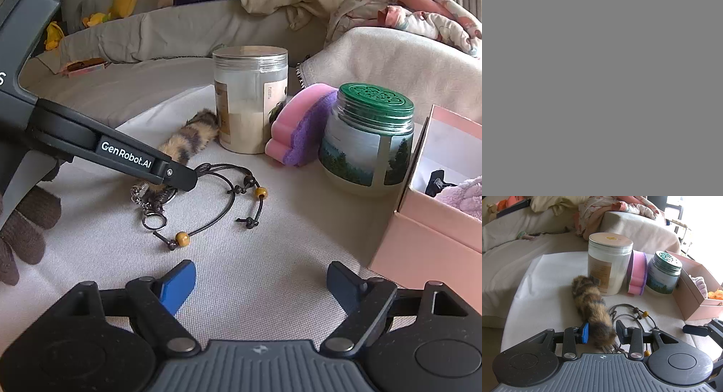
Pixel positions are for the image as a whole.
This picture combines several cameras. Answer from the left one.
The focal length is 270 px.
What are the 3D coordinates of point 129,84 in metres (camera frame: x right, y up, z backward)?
(-0.389, 0.384, -0.815)

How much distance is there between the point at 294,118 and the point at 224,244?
12.6cm

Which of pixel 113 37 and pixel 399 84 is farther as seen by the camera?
pixel 113 37

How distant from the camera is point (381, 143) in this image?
17.8 cm

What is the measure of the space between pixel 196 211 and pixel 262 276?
7.9 cm

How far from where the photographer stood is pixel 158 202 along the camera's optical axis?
21.1cm

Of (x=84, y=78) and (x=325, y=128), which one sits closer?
(x=325, y=128)

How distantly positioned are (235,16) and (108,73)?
0.621 metres

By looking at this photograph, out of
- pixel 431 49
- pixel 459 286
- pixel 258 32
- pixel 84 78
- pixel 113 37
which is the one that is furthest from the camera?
pixel 113 37

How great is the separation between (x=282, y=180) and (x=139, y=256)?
13.6 cm

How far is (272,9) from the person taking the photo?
31.82 inches

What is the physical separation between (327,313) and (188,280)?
0.081m

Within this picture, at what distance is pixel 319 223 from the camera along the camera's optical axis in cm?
19.4

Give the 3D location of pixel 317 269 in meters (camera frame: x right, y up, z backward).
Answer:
(0.049, -0.047, -0.164)

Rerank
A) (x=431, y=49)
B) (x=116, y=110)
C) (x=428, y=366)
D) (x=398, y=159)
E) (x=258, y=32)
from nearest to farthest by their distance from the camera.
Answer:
(x=428, y=366) → (x=398, y=159) → (x=431, y=49) → (x=116, y=110) → (x=258, y=32)

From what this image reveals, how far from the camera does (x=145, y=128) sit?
344 millimetres

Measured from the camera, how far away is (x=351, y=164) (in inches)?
7.74

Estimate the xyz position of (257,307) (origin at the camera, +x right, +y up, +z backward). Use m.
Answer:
(0.009, -0.064, -0.146)

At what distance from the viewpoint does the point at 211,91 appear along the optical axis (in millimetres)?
444

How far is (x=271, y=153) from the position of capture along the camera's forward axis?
24.9 centimetres

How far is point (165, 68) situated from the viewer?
0.926 m

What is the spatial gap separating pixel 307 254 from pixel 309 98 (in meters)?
0.146

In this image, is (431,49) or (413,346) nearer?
(413,346)
